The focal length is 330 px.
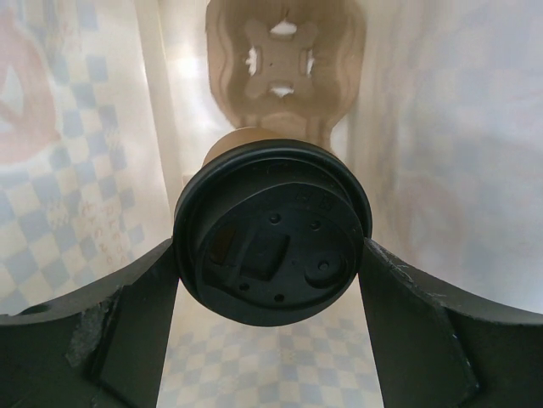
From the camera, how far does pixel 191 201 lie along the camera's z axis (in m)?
0.129

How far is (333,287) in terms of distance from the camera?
141 millimetres

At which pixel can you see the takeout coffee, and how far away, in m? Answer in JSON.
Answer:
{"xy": [273, 234], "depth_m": 0.127}

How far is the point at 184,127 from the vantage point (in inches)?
10.80

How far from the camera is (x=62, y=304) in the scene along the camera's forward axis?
76 mm

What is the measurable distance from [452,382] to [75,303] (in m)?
0.086

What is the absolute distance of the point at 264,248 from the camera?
0.423 ft

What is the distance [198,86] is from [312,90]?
0.302 ft

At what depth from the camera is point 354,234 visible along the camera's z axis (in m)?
0.132

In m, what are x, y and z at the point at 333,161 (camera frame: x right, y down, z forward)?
(0.023, -0.018, 0.132)

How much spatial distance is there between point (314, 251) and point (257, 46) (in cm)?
18.7

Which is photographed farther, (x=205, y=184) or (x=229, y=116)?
(x=229, y=116)

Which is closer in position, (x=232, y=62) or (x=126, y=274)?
(x=126, y=274)

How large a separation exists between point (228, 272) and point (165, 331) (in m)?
0.030

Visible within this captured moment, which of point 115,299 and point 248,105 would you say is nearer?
point 115,299

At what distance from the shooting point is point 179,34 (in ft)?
0.820

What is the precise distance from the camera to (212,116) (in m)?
0.277

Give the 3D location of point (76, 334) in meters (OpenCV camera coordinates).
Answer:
(-0.039, 0.025, 0.065)

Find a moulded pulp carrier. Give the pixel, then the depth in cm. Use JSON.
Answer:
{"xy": [284, 64], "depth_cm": 25.8}
